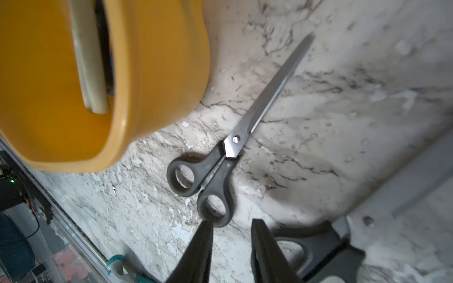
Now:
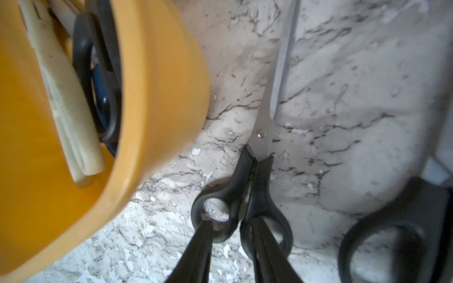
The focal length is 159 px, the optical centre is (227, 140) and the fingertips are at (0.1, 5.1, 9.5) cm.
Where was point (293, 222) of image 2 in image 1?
[238, 207]
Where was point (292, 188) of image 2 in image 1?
[245, 186]
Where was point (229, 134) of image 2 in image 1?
[214, 124]
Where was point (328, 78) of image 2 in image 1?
[305, 122]
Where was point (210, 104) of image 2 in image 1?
[206, 92]
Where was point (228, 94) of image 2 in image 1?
[223, 92]
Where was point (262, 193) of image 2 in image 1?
[221, 179]
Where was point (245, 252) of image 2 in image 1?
[197, 210]
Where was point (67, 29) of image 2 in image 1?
out of view
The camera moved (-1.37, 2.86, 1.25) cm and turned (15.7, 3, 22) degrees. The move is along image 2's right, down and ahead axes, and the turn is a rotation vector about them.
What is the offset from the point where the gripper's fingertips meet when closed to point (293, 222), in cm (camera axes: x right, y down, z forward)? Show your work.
Same point in image 1: (238, 207)
Lens distortion: small
With the camera's turn undone = (238, 207) rotated by (-15.7, -3, -22) degrees = (268, 255)
Parallax in y = 255 - 222 = 33 px
Pixels from centre = 255 - 140 = 115 px
Depth = (focal length × move down - pixels from centre × move ahead) / parallax = (159 × 2.86 - 115 × 1.25) / 33 = (454.74 - 143.75) / 33 = 310.99 / 33 = 9.4 cm
Right of the camera ≈ 3.9 cm
Down from the camera ≈ 4.5 cm
Offset = (right, down, depth) - fingertips = (3.9, 4.5, 9.4) - (0.1, 5.1, 9.5) = (3.8, -0.6, -0.1) cm
Is that point where the fingertips would close? maybe
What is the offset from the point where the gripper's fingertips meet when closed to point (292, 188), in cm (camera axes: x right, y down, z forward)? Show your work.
Same point in image 1: (245, 186)
Lens distortion: small
With the camera's turn undone = (245, 186) rotated by (-15.7, -3, -22) degrees = (265, 227)
Parallax in y = 227 - 188 = 39 px
Pixels from centre = 227 - 140 = 87 px
Depth = (focal length × move down - pixels from centre × move ahead) / parallax = (159 × 2.86 - 87 × 1.25) / 39 = (454.74 - 108.75) / 39 = 345.99 / 39 = 8.9 cm
Right of the camera ≈ 3.6 cm
Down from the camera ≈ 2.5 cm
Offset = (right, down, depth) - fingertips = (3.6, 2.5, 8.9) - (0.1, 5.1, 9.5) = (3.5, -2.6, -0.6) cm
Is that point where the fingertips would close? no
